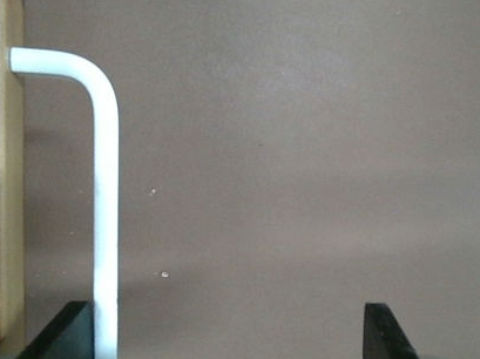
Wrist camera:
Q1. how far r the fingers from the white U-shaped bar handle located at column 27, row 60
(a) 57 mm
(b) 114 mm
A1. (b) 114 mm

